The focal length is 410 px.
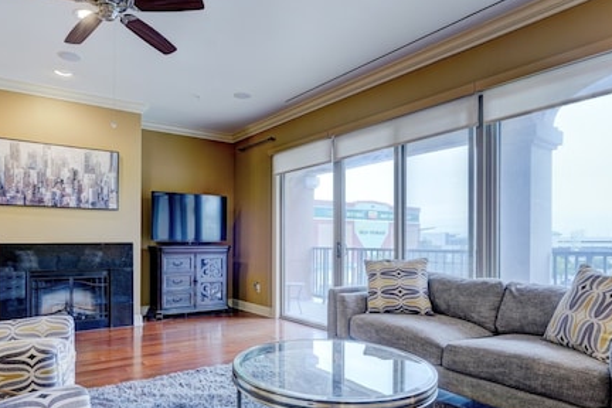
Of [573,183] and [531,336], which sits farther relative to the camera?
[573,183]

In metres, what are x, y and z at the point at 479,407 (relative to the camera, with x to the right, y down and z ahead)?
(1.07, 1.28, 2.59)

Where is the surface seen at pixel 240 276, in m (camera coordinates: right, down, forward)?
(-1.03, 1.13, 6.08)

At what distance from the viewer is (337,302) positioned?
10.8ft

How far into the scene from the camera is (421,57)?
3.82 meters

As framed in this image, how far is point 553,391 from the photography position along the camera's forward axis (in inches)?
81.2

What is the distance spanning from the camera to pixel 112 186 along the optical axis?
4.55 m

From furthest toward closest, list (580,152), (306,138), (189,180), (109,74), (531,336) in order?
(189,180) > (306,138) > (109,74) > (580,152) > (531,336)

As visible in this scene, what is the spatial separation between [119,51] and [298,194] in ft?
9.33

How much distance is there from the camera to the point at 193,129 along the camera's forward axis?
5968 millimetres

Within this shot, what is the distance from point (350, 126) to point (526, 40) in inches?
66.2

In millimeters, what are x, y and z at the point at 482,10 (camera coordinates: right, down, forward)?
(1213, -1344, 3202)

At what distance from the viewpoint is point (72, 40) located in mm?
2700

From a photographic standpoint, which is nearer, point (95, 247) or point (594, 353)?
point (594, 353)

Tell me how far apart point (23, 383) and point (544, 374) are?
2449mm

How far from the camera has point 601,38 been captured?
2.89m

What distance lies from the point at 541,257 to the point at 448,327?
3.25 ft

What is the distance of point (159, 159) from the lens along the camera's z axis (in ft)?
18.6

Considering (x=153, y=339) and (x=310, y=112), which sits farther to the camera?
(x=310, y=112)

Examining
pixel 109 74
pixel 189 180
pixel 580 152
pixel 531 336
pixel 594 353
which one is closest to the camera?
pixel 594 353

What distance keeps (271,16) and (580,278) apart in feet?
8.65

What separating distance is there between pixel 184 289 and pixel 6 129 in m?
2.75

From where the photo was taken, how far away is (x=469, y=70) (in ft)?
11.7
